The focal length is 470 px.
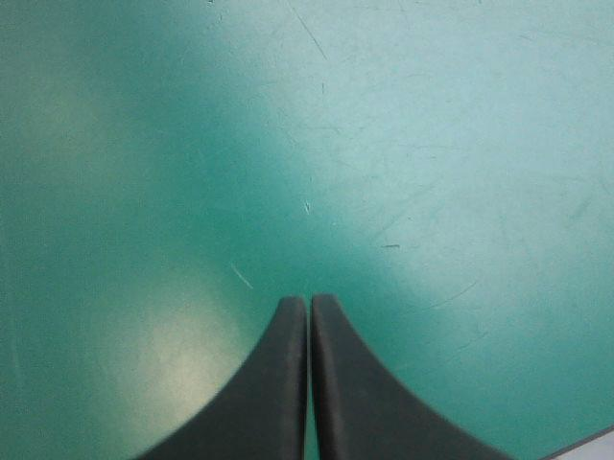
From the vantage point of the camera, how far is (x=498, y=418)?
0.24m

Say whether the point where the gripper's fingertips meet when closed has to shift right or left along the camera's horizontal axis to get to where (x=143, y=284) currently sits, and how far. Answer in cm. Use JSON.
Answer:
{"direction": "left", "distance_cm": 9.4}

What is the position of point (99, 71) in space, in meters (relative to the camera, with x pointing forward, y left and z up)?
(0.292, 0.124, 0.082)

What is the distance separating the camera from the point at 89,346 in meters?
0.28

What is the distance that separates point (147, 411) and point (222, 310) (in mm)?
69

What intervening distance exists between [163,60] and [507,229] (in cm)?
21.9

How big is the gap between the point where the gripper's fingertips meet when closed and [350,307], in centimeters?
14.2

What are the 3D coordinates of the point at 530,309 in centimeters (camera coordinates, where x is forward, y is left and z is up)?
(24.7, -11.7, -5.3)

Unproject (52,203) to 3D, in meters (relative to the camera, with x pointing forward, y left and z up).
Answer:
(0.287, 0.150, 0.002)

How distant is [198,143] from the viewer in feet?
0.92

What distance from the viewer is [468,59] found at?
264mm

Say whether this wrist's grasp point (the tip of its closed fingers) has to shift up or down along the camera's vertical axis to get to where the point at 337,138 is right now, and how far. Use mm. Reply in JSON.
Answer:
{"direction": "up", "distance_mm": 70}

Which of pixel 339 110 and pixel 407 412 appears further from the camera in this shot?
pixel 339 110

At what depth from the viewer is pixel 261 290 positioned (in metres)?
0.27

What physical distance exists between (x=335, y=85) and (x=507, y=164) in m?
0.10

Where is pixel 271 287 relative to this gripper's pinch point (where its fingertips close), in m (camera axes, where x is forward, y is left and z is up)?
(0.145, 0.019, -0.014)

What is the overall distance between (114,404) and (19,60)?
217mm

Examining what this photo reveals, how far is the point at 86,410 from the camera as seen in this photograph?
0.27 m

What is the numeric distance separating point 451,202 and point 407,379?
9.7cm

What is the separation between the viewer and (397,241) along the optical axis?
0.26 m

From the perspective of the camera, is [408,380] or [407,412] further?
[408,380]

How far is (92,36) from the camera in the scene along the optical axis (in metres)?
0.29

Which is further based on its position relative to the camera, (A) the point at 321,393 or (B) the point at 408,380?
(B) the point at 408,380

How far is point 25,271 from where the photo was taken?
285 mm

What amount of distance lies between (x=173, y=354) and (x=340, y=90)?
0.18 m
